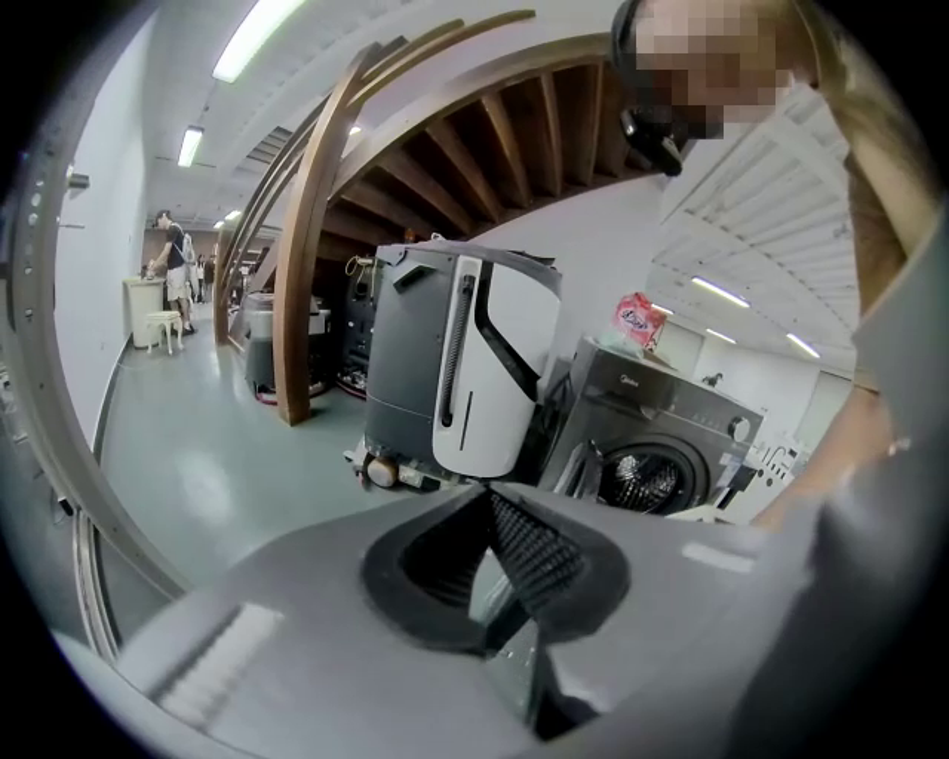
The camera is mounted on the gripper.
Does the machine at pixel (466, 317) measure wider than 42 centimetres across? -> yep
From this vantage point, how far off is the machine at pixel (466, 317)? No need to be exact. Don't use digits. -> sixty-nine centimetres
